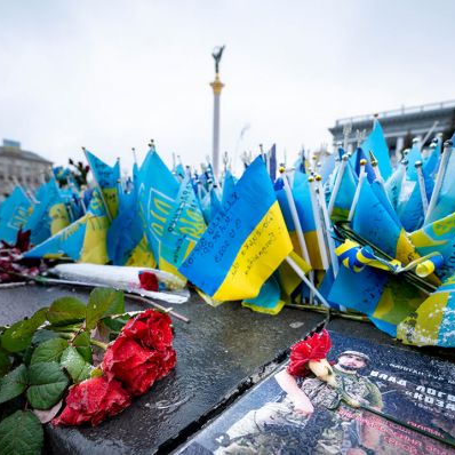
(1) What's the range from the camera to the ukrainian flag located at 241,241 in inches? Answer in JSON.
Solution: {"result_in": 24.5}
(2) Camera distance of the point at 254,256 in inches? Answer in JSON.
Solution: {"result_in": 24.0}
(3) What is the Euclidean distance between the ukrainian flag located at 241,241 and the point at 220,229 in inches? Answer in JSON.
Solution: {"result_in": 1.8}
(4) What is the distance between the camera and the point at 220,229 in inches? Answer in JSON.
Solution: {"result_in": 25.3}
(5) Tell me how far into the scene the point at 2,274 sits, measured from the camera. In inches, please. Answer in JSON.
Solution: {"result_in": 35.9}
(6) Say the depth of the point at 188,209. In inches, please. Answer in JSON.
Solution: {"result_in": 31.6}
